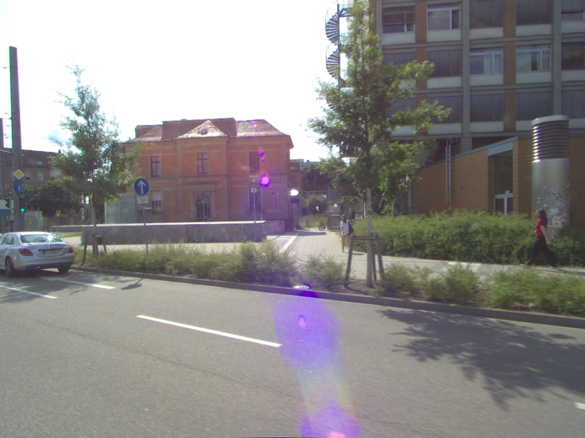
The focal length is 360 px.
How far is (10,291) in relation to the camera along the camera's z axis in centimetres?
846

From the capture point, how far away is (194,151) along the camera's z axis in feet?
139

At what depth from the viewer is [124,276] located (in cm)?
1123

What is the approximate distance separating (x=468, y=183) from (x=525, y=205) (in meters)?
4.94

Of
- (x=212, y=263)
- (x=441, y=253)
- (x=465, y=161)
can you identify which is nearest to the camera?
(x=212, y=263)

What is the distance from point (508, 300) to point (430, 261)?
590 centimetres

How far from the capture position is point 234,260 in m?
9.64

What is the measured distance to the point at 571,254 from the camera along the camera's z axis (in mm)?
10435

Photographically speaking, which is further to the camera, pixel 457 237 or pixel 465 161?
pixel 465 161

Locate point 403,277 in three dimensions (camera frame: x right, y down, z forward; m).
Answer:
(2.31, 1.18, 7.59)

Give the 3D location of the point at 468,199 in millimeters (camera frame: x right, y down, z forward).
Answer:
(10752, -1131, 22499)

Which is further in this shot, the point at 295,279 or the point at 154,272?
the point at 154,272

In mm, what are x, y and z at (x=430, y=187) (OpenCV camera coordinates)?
(10496, -2268, 27817)

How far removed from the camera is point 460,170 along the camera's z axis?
923 inches

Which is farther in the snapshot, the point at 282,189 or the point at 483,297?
the point at 282,189

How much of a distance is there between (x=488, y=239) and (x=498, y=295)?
19.8 feet

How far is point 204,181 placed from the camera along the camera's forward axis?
42.4 m

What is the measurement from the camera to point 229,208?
42377mm

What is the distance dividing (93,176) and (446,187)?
71.1ft

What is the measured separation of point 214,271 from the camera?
10135mm

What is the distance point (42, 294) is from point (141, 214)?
28.5 metres

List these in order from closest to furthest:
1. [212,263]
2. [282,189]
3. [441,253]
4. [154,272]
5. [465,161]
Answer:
1. [212,263]
2. [154,272]
3. [441,253]
4. [465,161]
5. [282,189]

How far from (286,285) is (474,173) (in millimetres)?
17709
